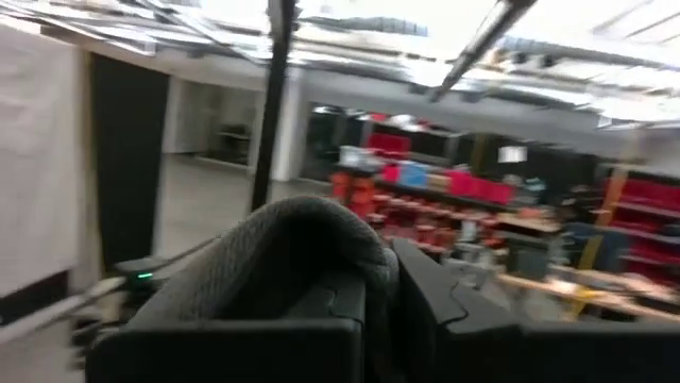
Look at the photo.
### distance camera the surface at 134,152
2756 mm.

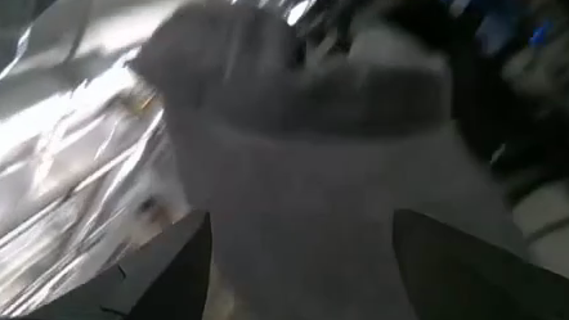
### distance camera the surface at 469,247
81 mm.

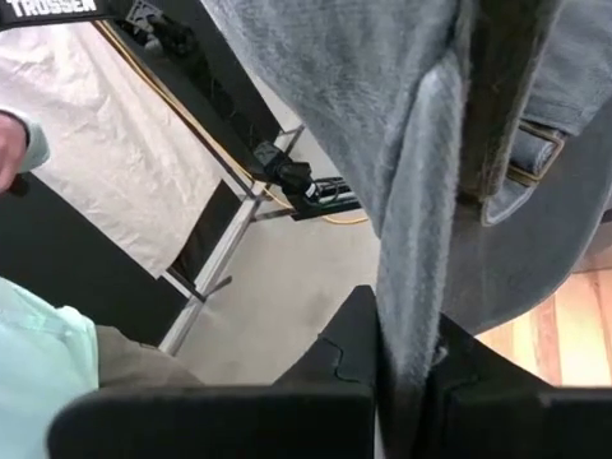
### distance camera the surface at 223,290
2380 mm.

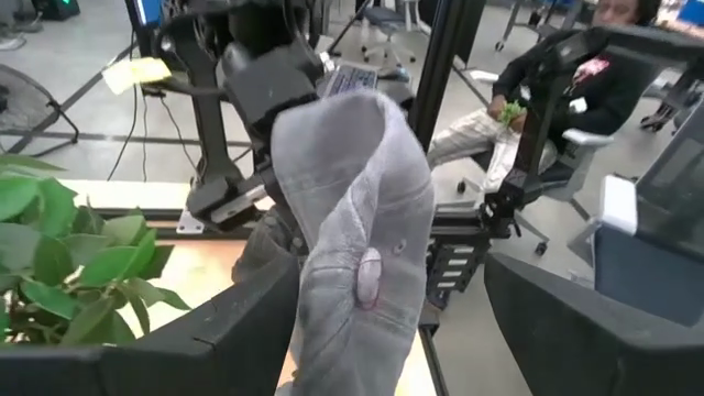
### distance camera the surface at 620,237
1333 mm.

